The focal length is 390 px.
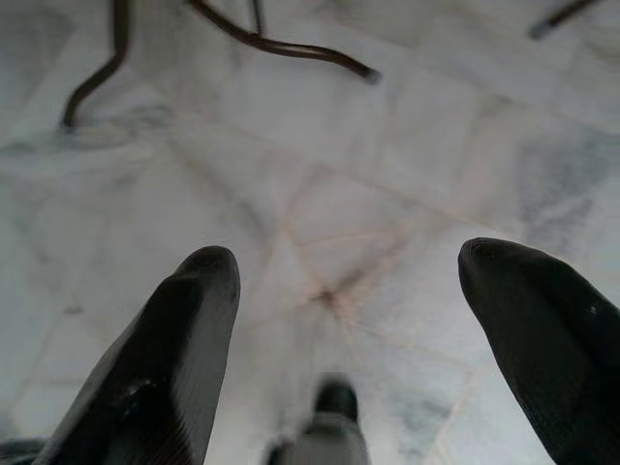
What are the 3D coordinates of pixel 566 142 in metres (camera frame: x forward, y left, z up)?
(0.747, -0.496, 0.167)

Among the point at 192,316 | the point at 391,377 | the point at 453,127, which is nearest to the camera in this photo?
the point at 192,316

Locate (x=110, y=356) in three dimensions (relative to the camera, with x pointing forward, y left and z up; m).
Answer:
(0.060, 0.031, -0.020)

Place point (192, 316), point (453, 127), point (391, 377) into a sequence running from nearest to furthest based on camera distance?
1. point (192, 316)
2. point (391, 377)
3. point (453, 127)

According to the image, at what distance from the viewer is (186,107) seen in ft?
2.754

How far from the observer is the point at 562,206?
679 millimetres

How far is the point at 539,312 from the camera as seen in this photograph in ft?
0.223

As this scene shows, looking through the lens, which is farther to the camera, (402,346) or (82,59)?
(82,59)

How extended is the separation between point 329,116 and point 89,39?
590 millimetres

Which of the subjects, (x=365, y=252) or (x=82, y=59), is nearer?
(x=365, y=252)

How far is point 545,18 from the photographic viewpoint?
841mm

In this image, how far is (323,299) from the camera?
0.669 metres

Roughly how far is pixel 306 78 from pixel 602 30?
642mm

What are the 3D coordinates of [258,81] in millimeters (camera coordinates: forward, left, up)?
(839, 111, 319)

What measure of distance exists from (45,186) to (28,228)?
95 millimetres

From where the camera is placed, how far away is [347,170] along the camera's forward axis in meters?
0.749

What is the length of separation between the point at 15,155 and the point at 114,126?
0.234 meters

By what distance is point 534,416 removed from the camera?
0.073 metres

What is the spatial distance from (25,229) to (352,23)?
2.742 ft

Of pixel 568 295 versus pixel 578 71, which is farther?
pixel 578 71

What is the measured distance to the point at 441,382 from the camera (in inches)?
24.28

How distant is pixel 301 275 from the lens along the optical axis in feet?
2.247

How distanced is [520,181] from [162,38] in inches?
32.08
